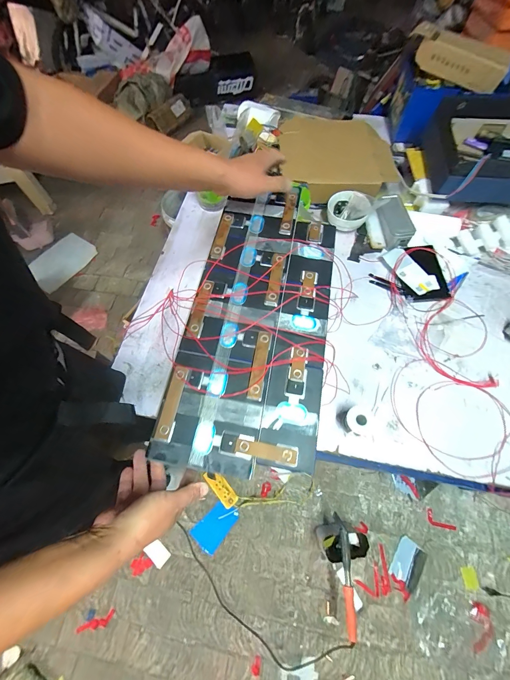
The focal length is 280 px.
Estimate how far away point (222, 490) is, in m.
1.145
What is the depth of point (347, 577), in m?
0.889
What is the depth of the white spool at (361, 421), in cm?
56.0
